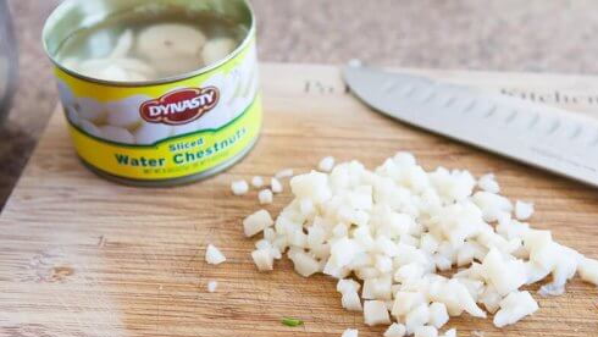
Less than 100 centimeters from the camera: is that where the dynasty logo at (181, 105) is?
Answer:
yes
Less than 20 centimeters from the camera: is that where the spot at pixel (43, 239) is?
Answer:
no
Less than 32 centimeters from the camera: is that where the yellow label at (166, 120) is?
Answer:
no
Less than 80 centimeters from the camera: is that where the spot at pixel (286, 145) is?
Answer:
yes
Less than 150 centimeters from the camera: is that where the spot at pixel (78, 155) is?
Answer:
yes
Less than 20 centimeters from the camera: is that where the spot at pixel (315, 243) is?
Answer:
no
